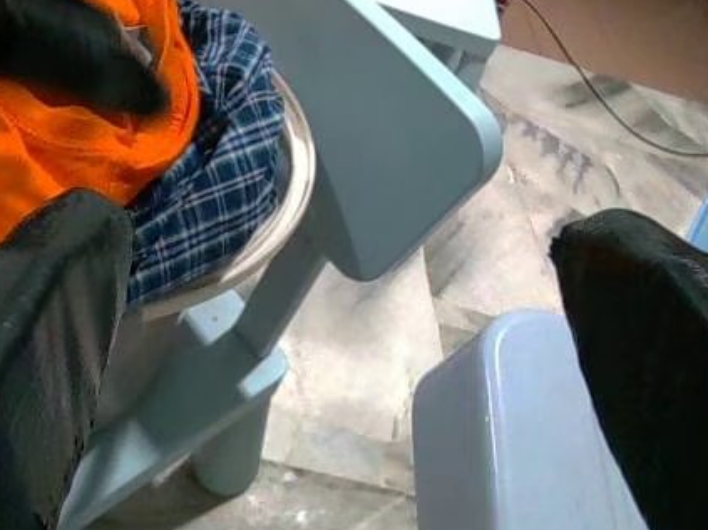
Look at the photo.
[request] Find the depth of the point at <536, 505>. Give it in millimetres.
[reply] Looks like 167 millimetres.
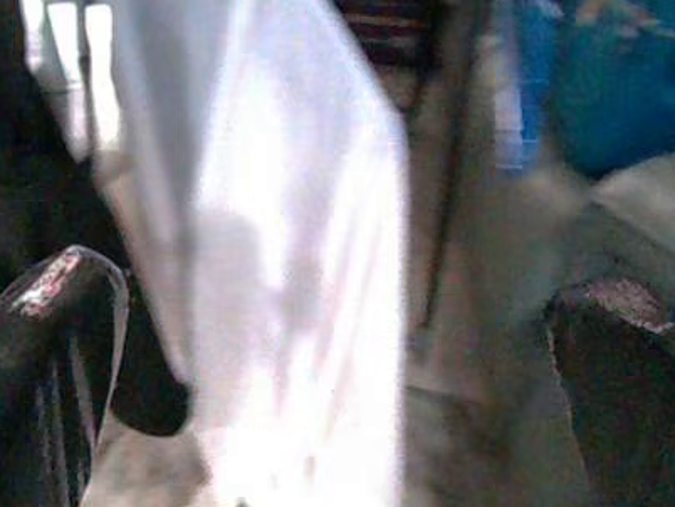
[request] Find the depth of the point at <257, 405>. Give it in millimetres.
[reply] Looks like 590 millimetres.
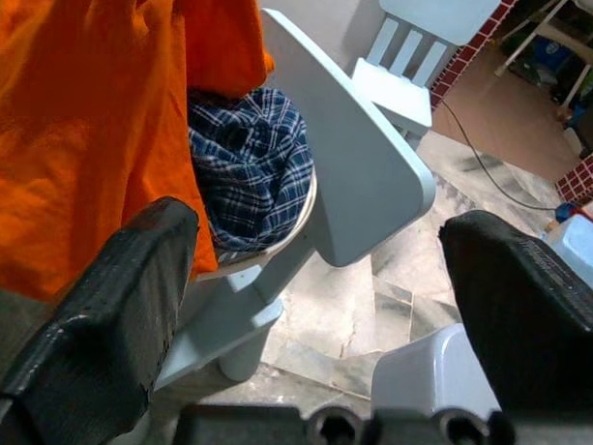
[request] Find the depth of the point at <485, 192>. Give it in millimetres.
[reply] Looks like 1632 millimetres.
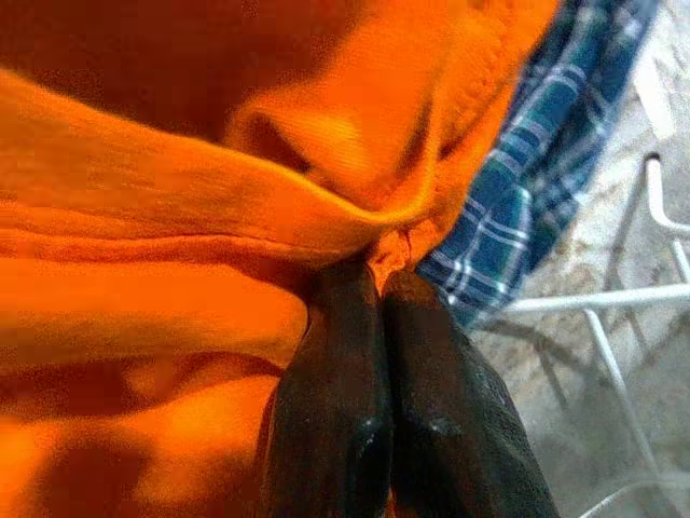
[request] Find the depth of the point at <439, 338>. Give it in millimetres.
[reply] Looks like 68 millimetres.
